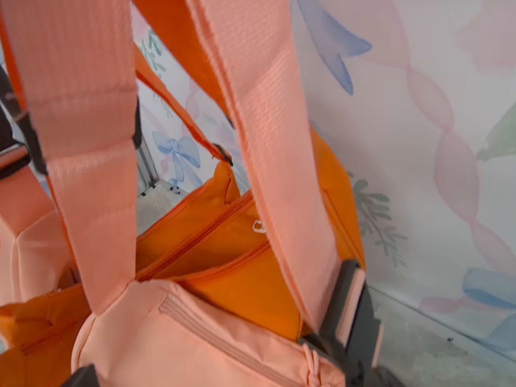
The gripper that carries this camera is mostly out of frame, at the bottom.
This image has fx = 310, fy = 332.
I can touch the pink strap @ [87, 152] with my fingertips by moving 0.064 metres left, 0.048 metres up and 0.064 metres forward.
